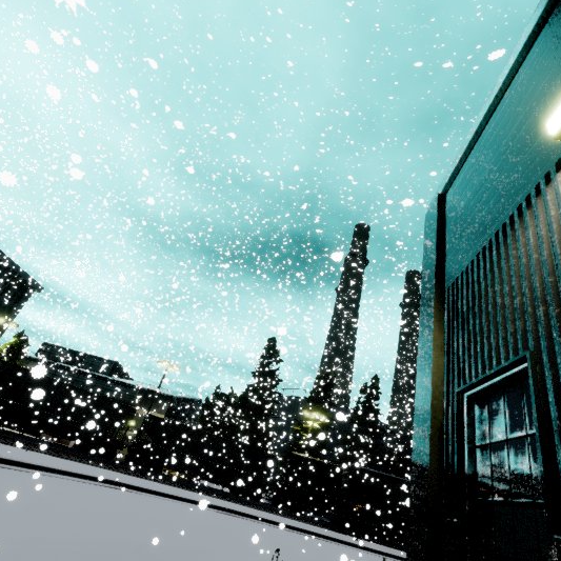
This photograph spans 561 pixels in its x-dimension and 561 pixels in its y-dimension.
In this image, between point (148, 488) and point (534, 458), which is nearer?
point (534, 458)

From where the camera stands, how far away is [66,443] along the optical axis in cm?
3722

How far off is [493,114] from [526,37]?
1102 mm

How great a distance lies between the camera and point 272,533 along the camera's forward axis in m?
15.7

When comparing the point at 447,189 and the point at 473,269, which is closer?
the point at 473,269

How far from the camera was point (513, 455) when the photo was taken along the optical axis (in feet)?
11.2

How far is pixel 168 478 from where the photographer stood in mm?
25855

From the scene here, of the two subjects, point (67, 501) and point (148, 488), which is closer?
point (67, 501)

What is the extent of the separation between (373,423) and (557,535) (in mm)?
43577

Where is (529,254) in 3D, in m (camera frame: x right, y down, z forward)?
(2.79, -0.28, 3.76)

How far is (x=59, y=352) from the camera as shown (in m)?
44.1

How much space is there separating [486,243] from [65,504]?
11.7 meters

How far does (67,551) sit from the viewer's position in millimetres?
5530

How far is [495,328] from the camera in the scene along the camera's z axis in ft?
13.4

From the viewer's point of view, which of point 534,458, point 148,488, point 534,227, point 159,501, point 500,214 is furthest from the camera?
point 148,488

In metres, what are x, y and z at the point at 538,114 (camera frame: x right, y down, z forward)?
(3.27, -2.10, 4.34)

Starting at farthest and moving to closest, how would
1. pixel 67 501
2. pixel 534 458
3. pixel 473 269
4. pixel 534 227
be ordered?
pixel 67 501, pixel 473 269, pixel 534 227, pixel 534 458

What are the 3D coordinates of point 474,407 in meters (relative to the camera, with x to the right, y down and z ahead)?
(2.57, 1.70, 4.39)

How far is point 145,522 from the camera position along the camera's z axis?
31.6 ft

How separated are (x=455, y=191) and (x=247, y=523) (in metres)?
17.9

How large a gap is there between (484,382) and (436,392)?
108 cm

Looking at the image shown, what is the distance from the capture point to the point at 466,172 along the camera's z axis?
6425 mm

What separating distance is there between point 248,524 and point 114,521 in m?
10.1
